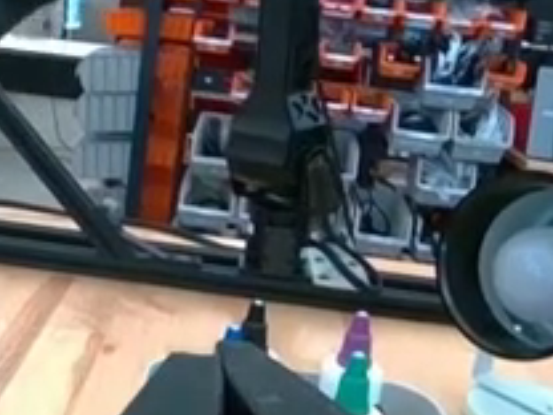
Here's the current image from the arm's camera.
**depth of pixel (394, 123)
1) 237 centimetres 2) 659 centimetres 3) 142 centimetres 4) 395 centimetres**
1

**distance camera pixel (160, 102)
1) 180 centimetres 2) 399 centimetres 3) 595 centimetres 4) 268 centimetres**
4

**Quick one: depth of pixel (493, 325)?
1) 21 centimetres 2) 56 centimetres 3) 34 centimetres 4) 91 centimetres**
2

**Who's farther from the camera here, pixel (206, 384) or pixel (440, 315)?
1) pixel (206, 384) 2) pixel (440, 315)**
2

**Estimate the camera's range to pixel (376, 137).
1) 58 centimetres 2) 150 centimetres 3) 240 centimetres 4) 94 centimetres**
3

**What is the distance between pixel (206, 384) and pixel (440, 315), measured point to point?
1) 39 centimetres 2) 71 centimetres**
2

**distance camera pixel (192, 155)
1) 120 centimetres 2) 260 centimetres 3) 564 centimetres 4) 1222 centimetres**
2

